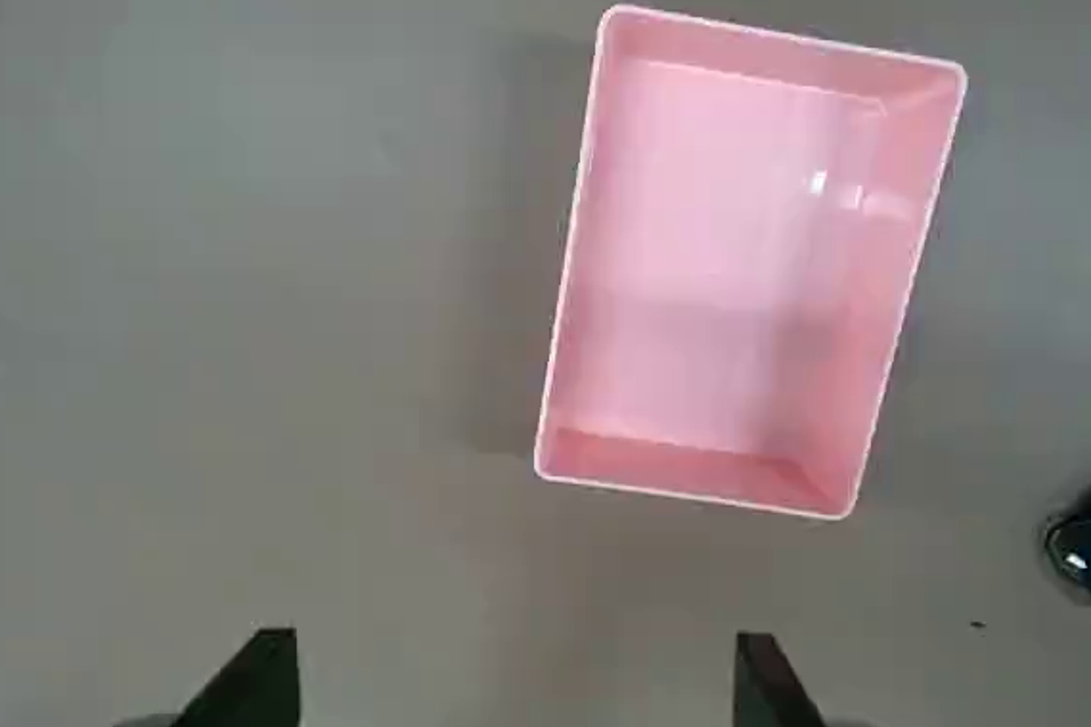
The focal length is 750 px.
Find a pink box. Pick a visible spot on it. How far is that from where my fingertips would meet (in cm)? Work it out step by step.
Where the fingertips would meet: at (521, 643), depth ≈ 15.6 cm
Pink box: at (741, 259), depth ≈ 60.3 cm
Ahead = object depth − fingertip depth = 60.3 − 15.6 = 44.7 cm
Right of the fingertips ≈ 15.5 cm
Down from the fingertips ≈ -16.7 cm
Distance = √(ahead² + right² + down²) = √(44.7² + 15.5² + (-16.7)²) = 50.2 cm
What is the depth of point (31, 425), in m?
0.639
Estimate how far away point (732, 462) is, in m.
0.627
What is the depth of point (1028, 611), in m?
0.687
